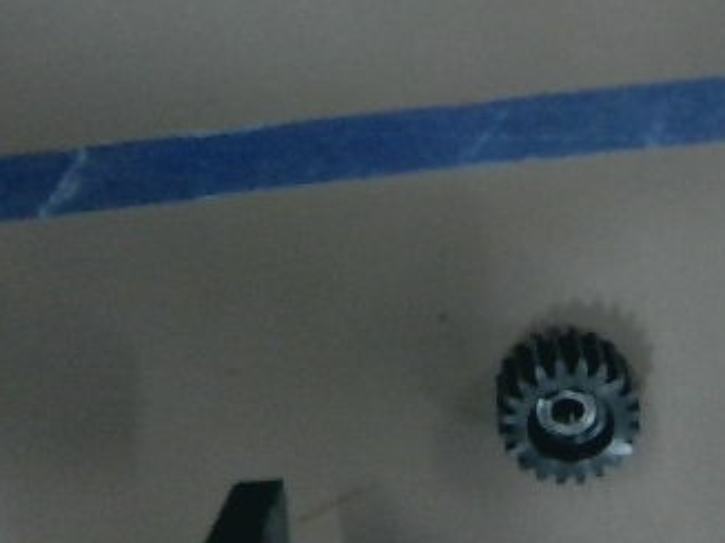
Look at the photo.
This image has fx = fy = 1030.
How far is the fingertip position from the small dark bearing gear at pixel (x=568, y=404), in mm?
16 mm
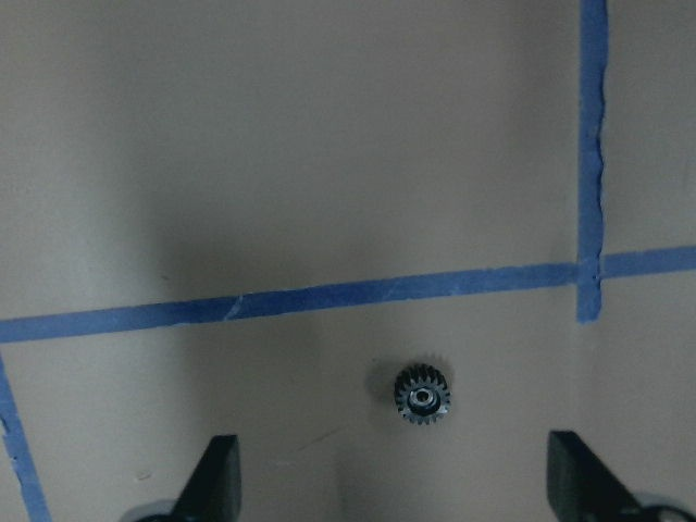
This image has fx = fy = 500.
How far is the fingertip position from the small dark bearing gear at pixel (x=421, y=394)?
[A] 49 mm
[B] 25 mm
[A] 49 mm
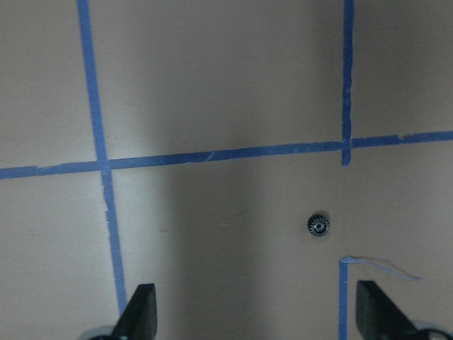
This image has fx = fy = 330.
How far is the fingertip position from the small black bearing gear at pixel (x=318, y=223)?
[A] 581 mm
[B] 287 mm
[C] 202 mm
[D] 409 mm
[C] 202 mm
